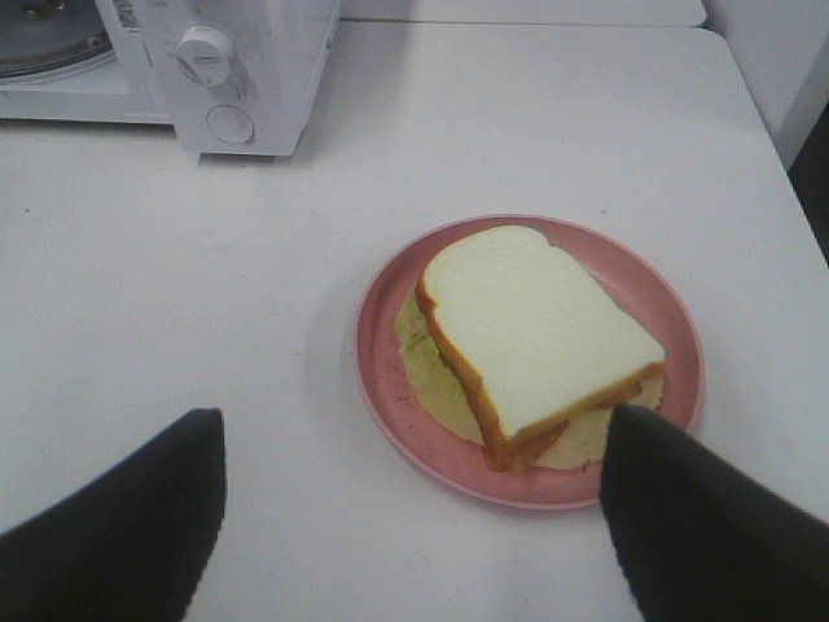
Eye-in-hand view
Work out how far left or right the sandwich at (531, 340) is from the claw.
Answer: Right by 7 cm.
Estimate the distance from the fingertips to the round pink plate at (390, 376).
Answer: 28 cm.
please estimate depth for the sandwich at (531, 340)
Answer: 36 cm.
